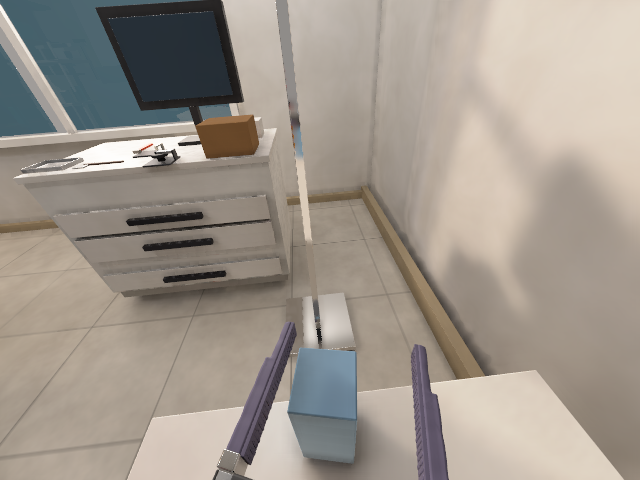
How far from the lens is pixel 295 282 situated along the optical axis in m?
1.63

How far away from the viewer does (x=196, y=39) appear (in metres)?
1.11

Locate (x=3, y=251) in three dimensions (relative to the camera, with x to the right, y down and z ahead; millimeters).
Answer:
(-2887, 105, 2180)

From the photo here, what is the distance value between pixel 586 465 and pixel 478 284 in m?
0.79

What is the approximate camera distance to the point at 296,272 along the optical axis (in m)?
1.71

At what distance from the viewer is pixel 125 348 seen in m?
1.31

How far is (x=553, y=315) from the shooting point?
705 mm

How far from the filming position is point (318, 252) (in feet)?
6.17

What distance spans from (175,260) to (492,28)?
5.750ft

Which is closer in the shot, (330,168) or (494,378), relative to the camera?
(494,378)

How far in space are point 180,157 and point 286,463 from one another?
1.24m

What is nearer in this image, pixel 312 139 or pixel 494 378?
pixel 494 378

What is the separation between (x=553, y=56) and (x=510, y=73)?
0.14 meters

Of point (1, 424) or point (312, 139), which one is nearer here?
point (1, 424)

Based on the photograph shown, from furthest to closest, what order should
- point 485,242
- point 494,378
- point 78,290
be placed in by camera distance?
point 78,290 > point 485,242 > point 494,378

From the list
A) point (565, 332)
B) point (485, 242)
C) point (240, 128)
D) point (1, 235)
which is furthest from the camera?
point (1, 235)

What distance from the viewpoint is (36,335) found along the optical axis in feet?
4.63

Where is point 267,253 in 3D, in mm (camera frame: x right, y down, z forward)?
(-311, 80, 1416)

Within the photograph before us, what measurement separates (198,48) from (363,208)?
5.684 feet

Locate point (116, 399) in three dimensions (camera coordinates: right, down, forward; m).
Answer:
(-0.936, 0.734, 1.099)

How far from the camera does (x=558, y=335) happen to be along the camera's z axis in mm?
696

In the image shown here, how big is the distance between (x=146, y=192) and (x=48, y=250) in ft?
6.31

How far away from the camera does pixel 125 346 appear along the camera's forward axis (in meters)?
1.32
